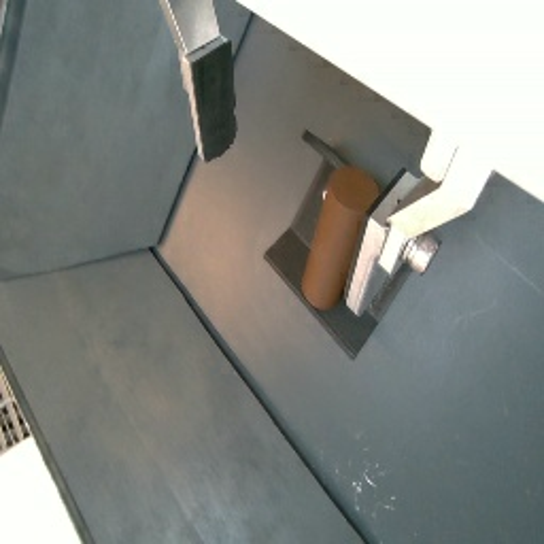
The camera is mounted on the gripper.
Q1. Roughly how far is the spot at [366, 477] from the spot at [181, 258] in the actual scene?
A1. 303 mm

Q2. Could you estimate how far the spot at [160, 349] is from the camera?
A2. 418 mm

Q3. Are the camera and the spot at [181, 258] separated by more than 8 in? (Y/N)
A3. Y

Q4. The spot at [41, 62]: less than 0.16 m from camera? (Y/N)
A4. N

